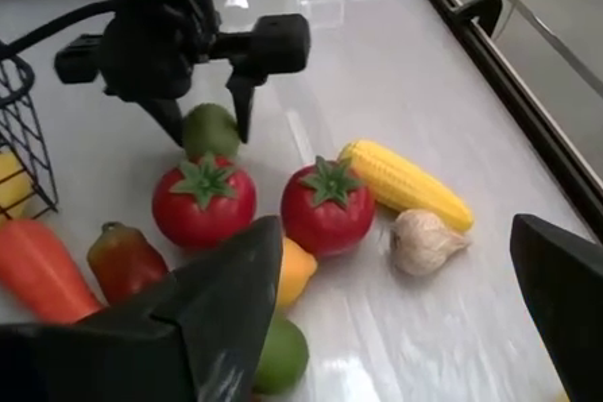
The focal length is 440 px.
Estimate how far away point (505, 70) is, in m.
0.497
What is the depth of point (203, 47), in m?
0.286
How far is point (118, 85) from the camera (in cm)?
27.2
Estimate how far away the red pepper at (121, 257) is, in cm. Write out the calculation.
Physical span ≈ 4.0 cm
Edges: (94, 273), (148, 242)
Apparent span = √((148 - 94)² + (273 - 242)²) = 62 px
Distance = focal length × physical span / apparent span = 440 × 4.0 / 62 = 28.4 cm
